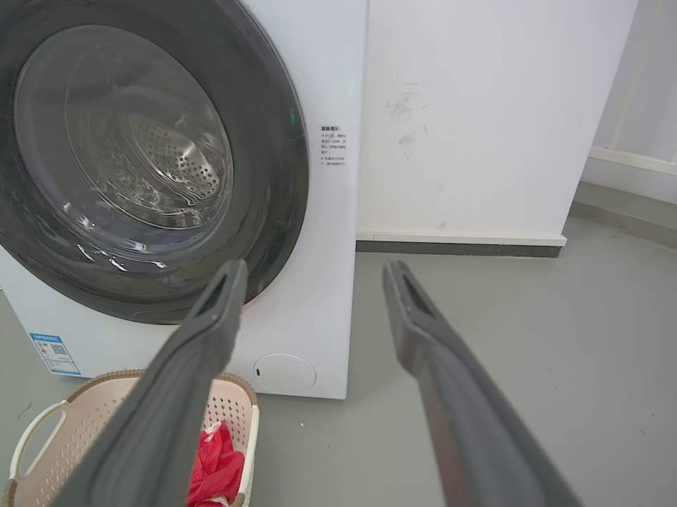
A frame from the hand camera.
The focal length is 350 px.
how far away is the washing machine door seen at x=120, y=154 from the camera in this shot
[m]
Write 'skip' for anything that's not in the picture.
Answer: 0.476m.
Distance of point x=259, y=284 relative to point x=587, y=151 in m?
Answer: 0.991m.
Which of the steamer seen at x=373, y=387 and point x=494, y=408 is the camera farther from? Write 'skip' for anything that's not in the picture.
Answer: skip
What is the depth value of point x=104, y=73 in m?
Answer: 0.405m.
